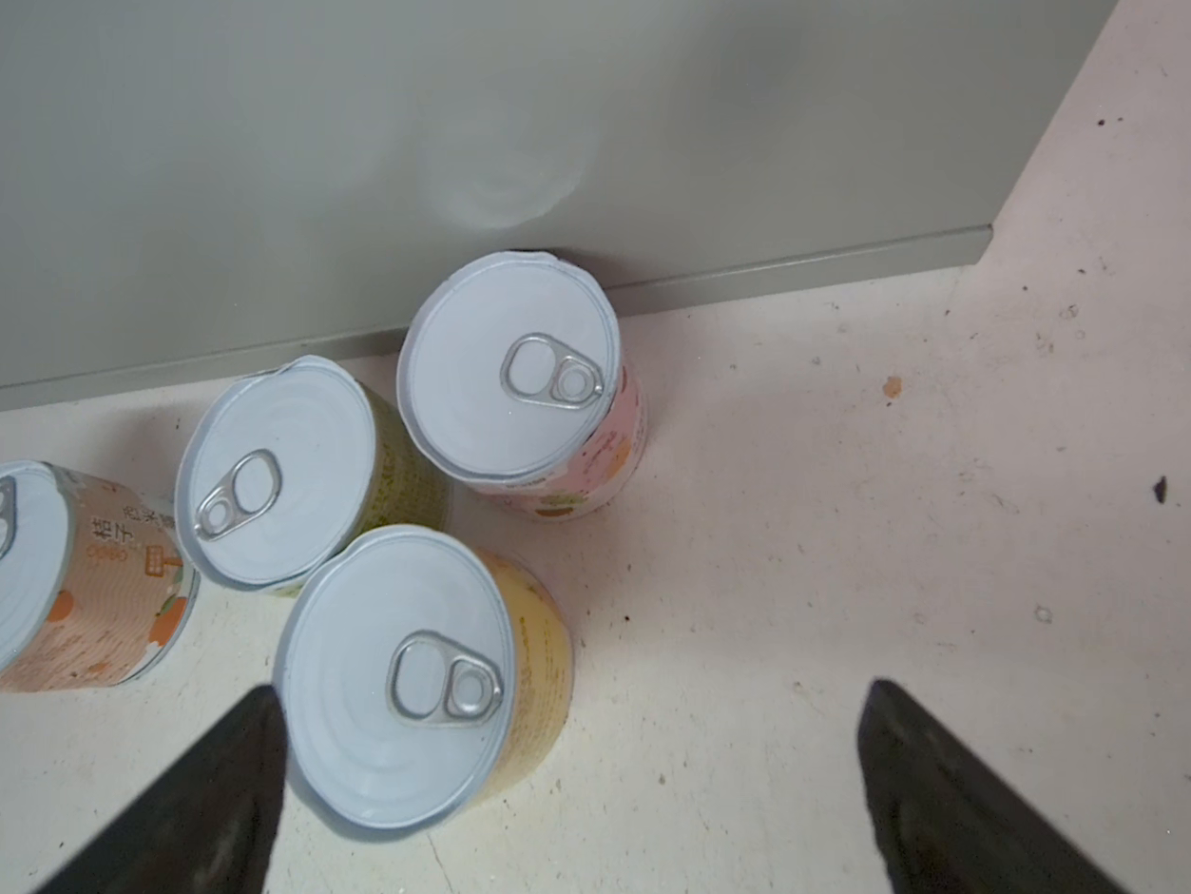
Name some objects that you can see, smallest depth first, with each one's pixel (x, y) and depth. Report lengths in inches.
1. tin can: [421, 674]; 6.9 in
2. tin can: [515, 379]; 8.0 in
3. tin can: [294, 462]; 8.4 in

